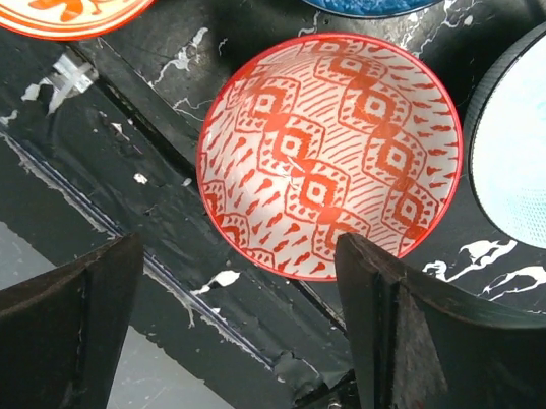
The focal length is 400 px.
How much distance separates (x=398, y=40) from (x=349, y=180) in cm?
7.8

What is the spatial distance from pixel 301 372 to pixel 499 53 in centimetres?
25.9

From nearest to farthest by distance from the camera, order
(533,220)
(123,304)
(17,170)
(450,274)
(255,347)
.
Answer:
(123,304), (533,220), (17,170), (450,274), (255,347)

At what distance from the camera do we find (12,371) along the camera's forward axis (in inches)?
2.61

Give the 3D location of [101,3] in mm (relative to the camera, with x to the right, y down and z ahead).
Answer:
(-74, -87, 167)

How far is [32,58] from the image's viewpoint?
215mm

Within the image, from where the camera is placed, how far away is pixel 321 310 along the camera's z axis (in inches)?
11.55

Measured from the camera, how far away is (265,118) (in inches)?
8.26

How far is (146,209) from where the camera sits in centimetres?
25.6

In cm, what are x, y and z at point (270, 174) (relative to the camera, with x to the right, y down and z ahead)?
(-0.1, -1.7, 22.4)

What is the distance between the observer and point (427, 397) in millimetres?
77

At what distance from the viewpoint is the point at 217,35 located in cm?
20.6

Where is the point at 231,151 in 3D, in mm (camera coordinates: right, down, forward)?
(-21, -27, 202)

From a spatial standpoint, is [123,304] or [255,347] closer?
[123,304]

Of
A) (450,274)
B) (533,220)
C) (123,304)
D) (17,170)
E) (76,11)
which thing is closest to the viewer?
(123,304)

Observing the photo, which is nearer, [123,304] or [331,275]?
[123,304]

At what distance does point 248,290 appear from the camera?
0.937ft

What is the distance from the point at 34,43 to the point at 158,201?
0.112m

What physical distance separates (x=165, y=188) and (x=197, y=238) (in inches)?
1.59

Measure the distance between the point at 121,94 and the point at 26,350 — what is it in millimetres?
184

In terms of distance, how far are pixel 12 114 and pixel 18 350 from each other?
20.9cm

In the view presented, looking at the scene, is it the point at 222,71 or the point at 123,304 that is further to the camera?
the point at 222,71

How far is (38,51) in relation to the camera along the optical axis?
213 mm
